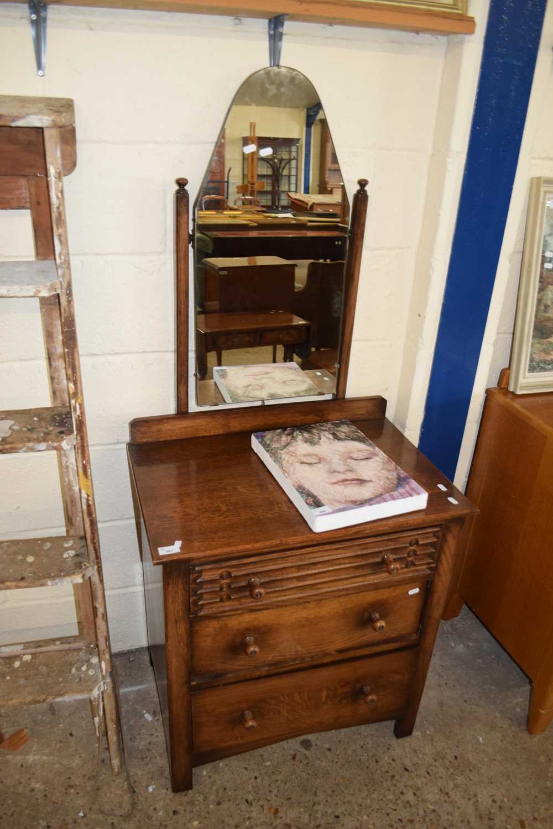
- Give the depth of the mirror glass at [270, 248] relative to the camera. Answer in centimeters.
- 203.2 centimeters.
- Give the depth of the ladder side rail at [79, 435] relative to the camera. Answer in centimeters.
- 175.1 centimeters.
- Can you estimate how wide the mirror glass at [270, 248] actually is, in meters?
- 0.371 meters.
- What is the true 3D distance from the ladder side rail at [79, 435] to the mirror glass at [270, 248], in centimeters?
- 66.3 centimeters.
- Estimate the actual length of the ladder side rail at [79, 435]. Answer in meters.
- 1.339 meters.
